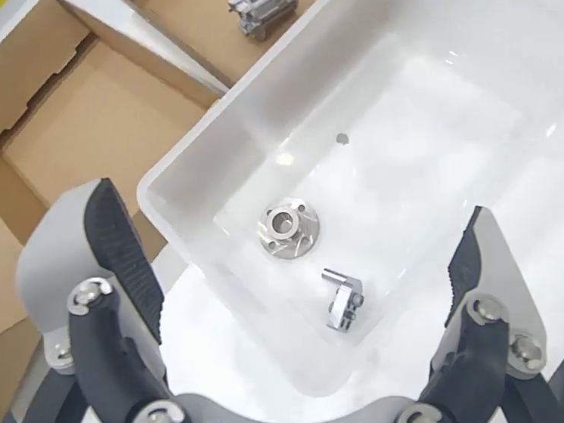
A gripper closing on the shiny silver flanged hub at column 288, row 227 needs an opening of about 2.2 inches.
